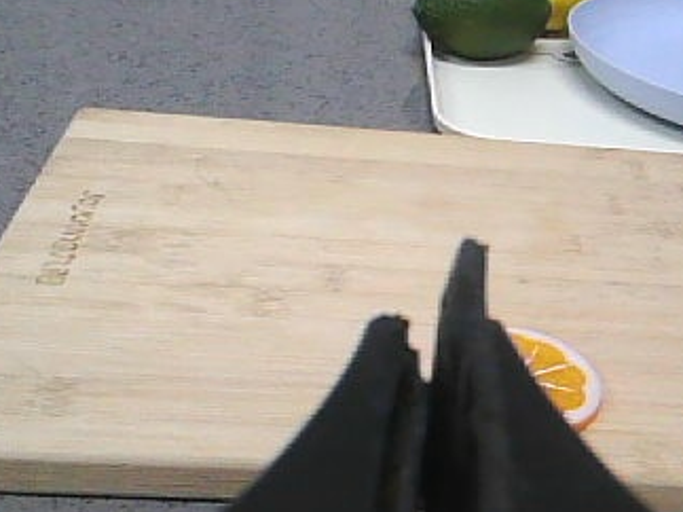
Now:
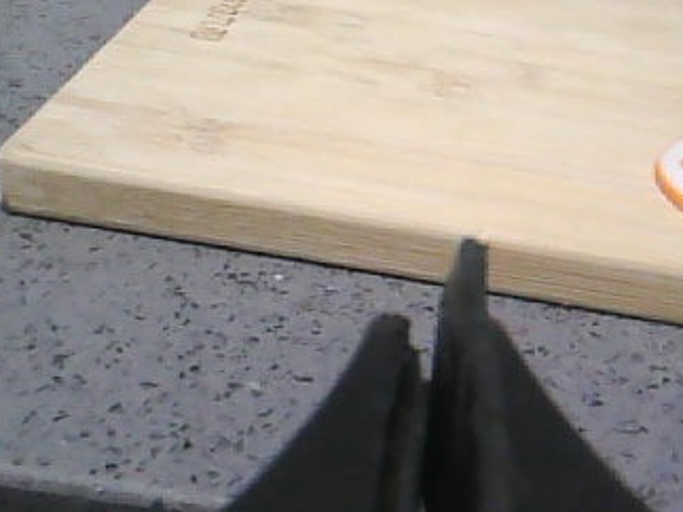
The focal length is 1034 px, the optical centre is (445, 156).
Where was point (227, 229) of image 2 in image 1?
[79, 482]
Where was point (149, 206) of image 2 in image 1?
[11, 472]
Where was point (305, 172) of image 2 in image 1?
[141, 421]
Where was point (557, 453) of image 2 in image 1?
on the gripper
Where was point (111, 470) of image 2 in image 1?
out of view
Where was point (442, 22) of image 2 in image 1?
[259, 228]
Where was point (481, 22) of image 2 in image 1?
[293, 222]
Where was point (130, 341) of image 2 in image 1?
out of view
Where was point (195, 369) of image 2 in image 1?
out of view
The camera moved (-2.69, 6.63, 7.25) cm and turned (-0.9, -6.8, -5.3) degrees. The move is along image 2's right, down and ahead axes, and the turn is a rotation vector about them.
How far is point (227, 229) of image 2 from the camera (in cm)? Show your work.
In image 1: (79, 482)
Lens distortion: small
Without the rotation = (79, 482) rotated by (0.9, 6.8, 5.3) degrees = (187, 425)
Parallax in y = 425 - 229 = 196 px
Pixels from centre = 425 - 156 = 269 px
Depth = (focal length · move down - pixels from centre · move ahead) / parallax = (1034 · 6.63 - 269 · 7.25) / 196 = (6855.42 - 1950.25) / 196 = 4905.17 / 196 = 25.0 cm
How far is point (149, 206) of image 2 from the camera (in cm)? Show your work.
In image 1: (11, 472)
Lens distortion: small
Without the rotation = (11, 472) rotated by (0.9, 6.8, 5.3) degrees = (126, 407)
Parallax in y = 407 - 206 = 201 px
Pixels from centre = 407 - 156 = 251 px
Depth = (focal length · move down - pixels from centre · move ahead) / parallax = (1034 · 6.63 - 251 · 7.25) / 201 = (6855.42 - 1819.75) / 201 = 5035.67 / 201 = 25.1 cm
